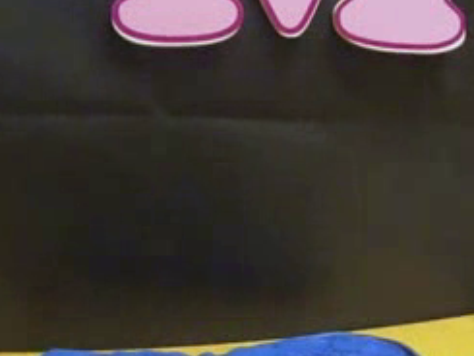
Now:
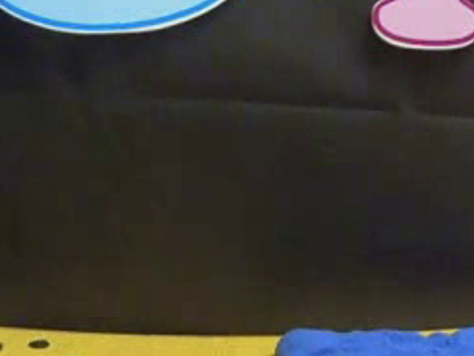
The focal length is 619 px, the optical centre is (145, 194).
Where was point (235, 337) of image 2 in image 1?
[6, 354]
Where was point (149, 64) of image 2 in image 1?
out of view
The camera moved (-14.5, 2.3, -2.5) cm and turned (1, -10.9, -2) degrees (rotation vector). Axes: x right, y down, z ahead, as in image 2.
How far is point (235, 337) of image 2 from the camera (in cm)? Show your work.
Same point in image 1: (6, 354)
Lens distortion: too large to triangulate
Estimated depth ≈ 67.7 cm
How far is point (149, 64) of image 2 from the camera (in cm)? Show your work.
Same point in image 1: out of view, so can't triangulate
Estimated depth ≈ 59.4 cm
